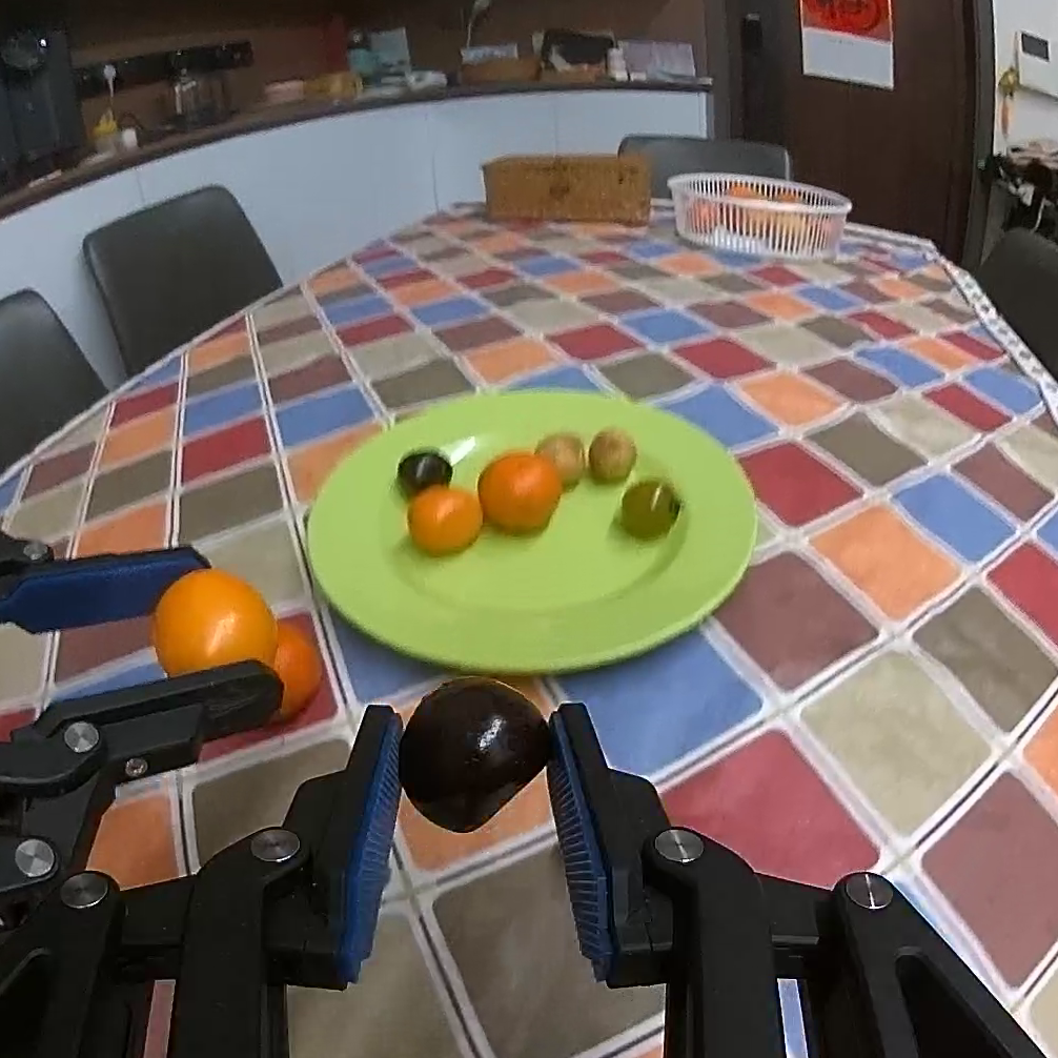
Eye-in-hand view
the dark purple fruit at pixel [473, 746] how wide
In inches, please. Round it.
1 inch
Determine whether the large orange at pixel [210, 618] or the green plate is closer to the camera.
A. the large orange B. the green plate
A
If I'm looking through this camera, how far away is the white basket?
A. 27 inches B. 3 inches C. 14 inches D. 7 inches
A
